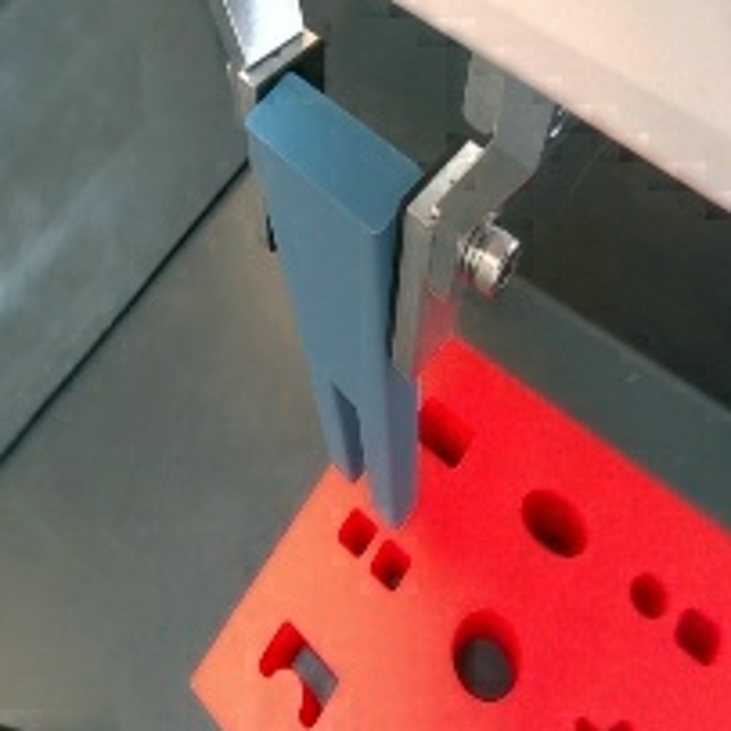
Operator: Compute the depth of the surface at x=516, y=631 in camera coordinates. Measure in cm. A rough figure will do.
Robot: 30 centimeters.
Operator: Compute the depth of the surface at x=217, y=408 in camera coordinates. Measure in cm. A rough figure will do.
Robot: 44 centimeters.
Operator: Compute the depth of the surface at x=113, y=192 in camera coordinates. Measure in cm. A rough figure will do.
Robot: 49 centimeters.
Operator: Compute the depth of the surface at x=581, y=556 in camera coordinates. Measure in cm. A rough figure will do.
Robot: 31 centimeters.
Operator: Compute the depth of the surface at x=268, y=613 in camera coordinates. Measure in cm. A rough figure will do.
Robot: 32 centimeters.
